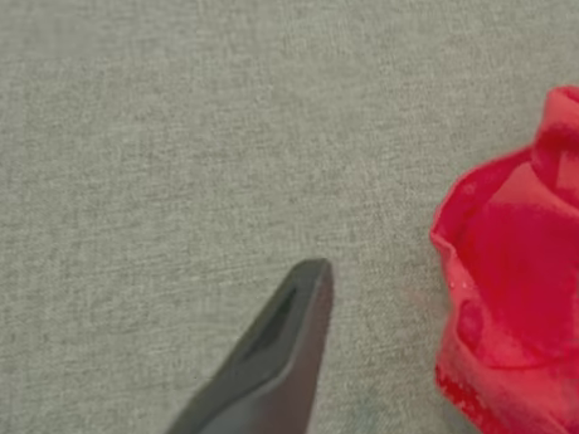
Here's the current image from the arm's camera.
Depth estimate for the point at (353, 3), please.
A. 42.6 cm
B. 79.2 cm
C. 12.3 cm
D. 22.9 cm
D.
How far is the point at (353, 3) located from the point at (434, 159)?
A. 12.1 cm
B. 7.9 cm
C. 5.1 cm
B.
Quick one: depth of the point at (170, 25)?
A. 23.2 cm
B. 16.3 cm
A.
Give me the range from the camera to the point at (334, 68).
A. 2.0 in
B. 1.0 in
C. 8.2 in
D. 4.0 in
C.
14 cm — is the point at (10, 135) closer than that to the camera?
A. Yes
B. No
B.
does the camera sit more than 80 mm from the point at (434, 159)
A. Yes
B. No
A.
